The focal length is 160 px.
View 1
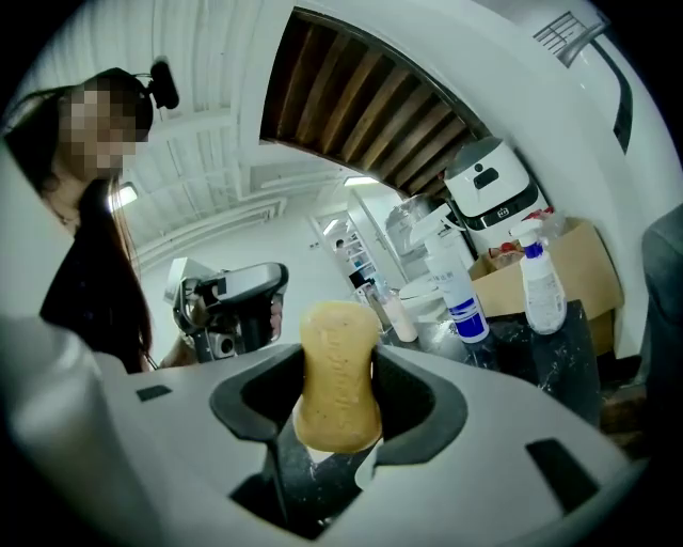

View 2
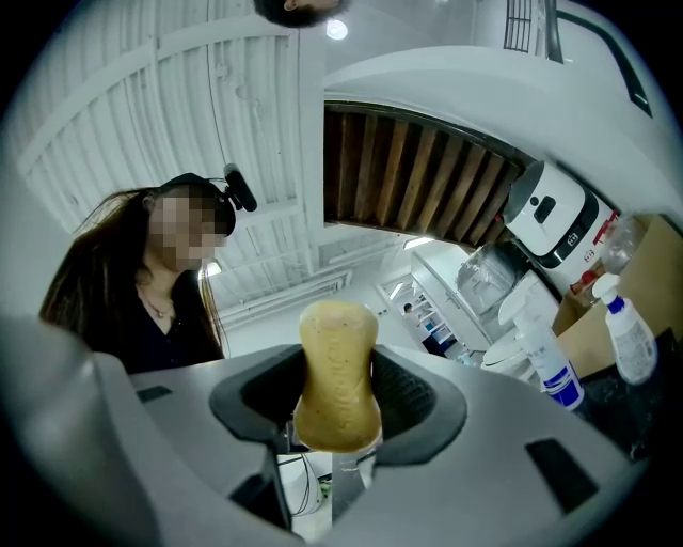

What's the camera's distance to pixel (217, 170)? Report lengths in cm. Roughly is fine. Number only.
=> 114
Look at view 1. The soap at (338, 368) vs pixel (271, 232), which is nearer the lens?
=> soap at (338, 368)
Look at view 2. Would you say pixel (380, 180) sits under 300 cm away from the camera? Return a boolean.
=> True
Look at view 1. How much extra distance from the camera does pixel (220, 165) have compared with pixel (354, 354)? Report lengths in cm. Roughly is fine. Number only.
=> 134
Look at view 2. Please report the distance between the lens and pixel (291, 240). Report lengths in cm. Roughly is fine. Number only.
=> 213
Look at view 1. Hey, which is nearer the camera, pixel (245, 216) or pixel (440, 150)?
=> pixel (440, 150)
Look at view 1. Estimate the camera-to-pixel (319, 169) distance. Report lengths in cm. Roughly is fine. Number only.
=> 235
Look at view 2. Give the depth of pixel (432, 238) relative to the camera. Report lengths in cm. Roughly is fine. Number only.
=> 196
